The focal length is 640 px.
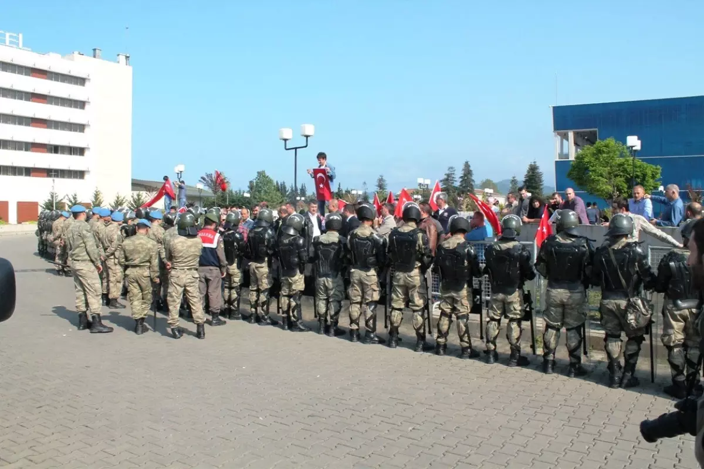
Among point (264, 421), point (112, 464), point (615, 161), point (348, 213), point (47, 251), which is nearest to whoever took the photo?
point (112, 464)

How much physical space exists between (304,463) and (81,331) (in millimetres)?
6983

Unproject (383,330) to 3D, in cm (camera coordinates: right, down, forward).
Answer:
(56, 168, 1109)

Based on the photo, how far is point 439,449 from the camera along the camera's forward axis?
218 inches

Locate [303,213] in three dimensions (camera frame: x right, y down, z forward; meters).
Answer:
(-1.06, -0.46, 13.77)

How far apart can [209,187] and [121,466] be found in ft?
173

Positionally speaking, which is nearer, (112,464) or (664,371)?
(112,464)

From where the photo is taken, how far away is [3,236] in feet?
142

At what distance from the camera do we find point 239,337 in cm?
1048

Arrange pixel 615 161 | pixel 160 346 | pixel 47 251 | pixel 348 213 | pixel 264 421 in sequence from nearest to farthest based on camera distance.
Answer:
pixel 264 421 → pixel 160 346 → pixel 348 213 → pixel 47 251 → pixel 615 161

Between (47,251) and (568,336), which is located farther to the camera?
(47,251)

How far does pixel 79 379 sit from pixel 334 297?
13.7 feet

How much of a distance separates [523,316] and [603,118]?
64880 millimetres

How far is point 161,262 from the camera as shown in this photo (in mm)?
12000

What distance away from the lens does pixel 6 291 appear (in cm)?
304

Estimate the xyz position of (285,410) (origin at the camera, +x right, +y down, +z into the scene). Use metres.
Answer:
(-0.69, 1.82, 6.61)

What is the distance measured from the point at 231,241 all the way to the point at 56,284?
7.68 metres

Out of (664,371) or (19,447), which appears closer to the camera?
(19,447)

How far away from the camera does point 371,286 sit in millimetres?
10016

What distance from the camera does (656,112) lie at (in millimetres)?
65125

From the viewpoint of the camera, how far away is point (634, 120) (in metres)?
66.1

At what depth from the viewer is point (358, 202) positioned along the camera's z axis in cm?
1271

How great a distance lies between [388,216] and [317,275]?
222 cm
